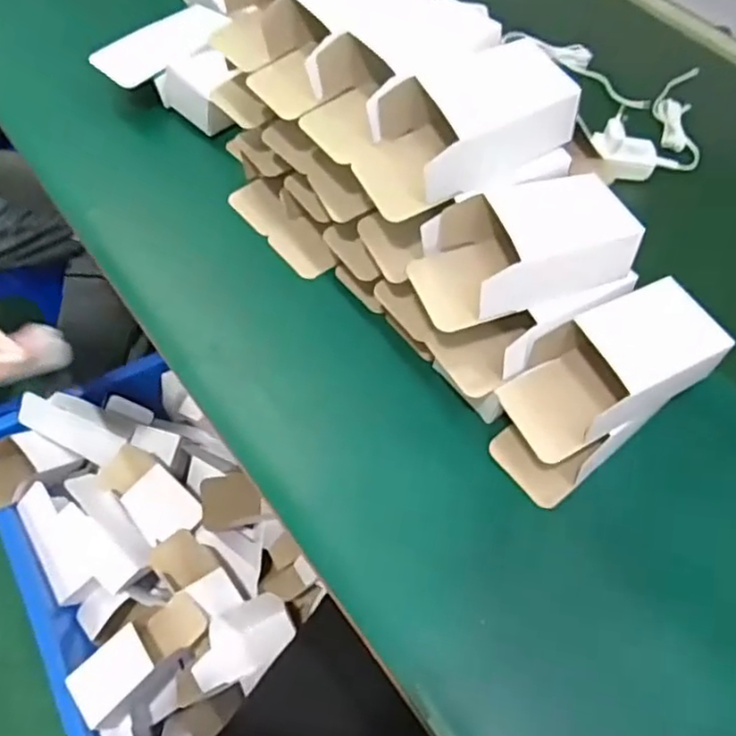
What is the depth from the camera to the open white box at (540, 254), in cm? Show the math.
Edge pixels: (411, 283), (630, 212)
Actual size across the view: about 15.5 cm
Size in the image = sqrt((630 - 411)^2 + (283 - 212)^2) = 230 px
Focal length: about 670 px
Depth = focal length * actual size / size in the image = 670 * 15.5 / 230 = 45.2 cm
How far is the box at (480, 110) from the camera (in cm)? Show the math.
Edge pixels: (351, 168), (573, 80)
Actual size across the view: about 16.1 cm
Size in the image = sqrt((573 - 351)^2 + (168 - 80)^2) = 239 px
Depth = focal length * actual size / size in the image = 670 * 16.1 / 239 = 45.1 cm
